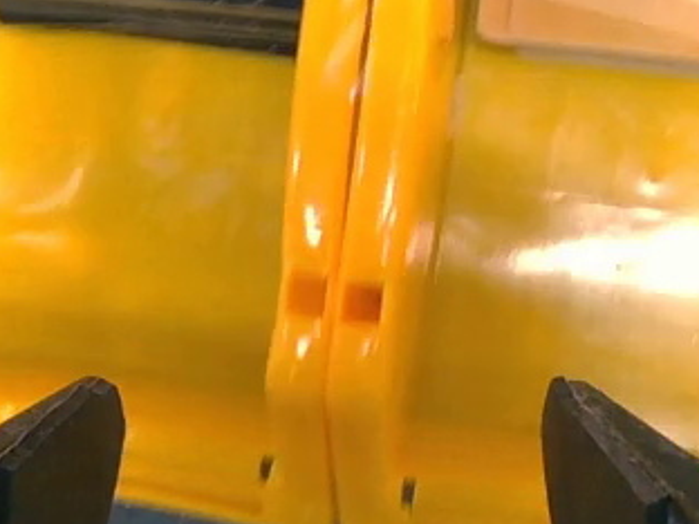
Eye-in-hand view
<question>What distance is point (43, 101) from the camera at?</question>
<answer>approx. 0.25 metres</answer>
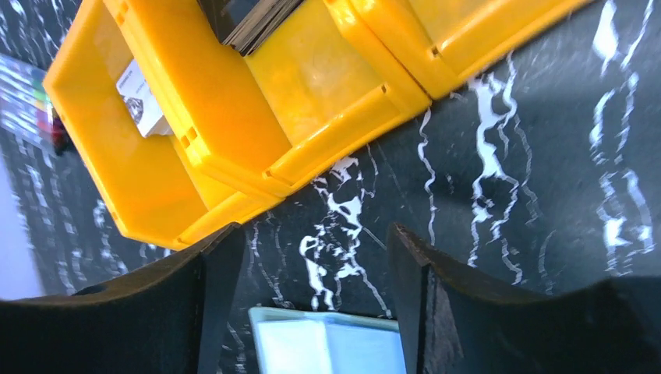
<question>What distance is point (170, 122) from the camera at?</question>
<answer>approx. 0.21 metres</answer>
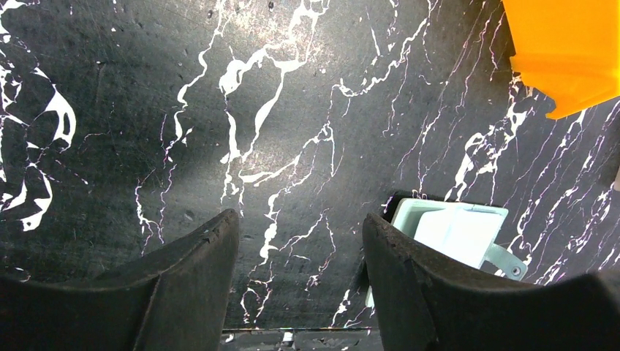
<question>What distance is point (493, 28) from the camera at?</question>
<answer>approx. 0.24 metres</answer>
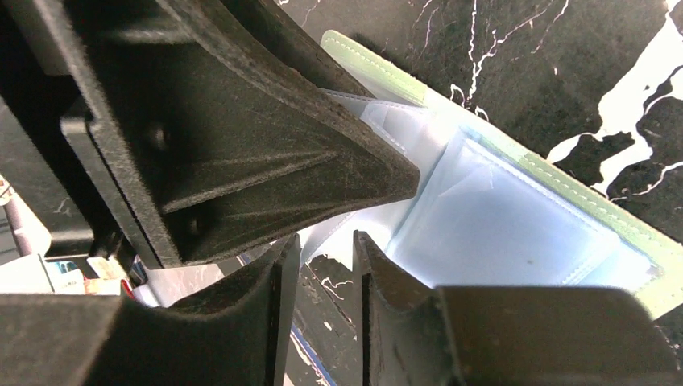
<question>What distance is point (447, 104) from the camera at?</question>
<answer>approx. 0.13 metres</answer>
